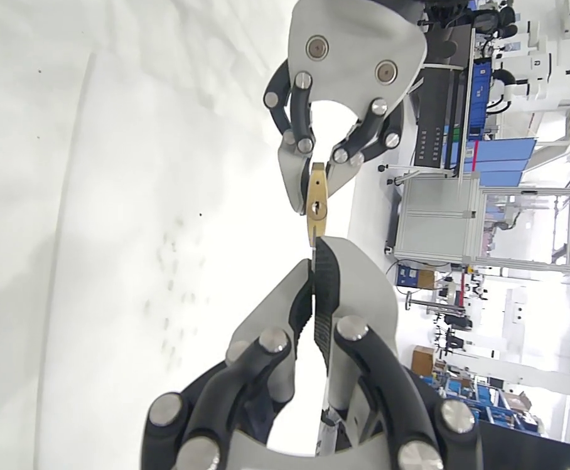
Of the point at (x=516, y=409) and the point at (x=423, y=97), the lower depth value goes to the point at (x=423, y=97).
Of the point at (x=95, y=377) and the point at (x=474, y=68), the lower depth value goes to the point at (x=95, y=377).
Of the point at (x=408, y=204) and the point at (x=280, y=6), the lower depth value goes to the point at (x=280, y=6).
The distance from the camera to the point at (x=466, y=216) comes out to 2.76 m.
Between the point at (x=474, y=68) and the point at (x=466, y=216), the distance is 1.31 m.
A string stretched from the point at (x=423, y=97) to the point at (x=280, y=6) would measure 3.03 m.
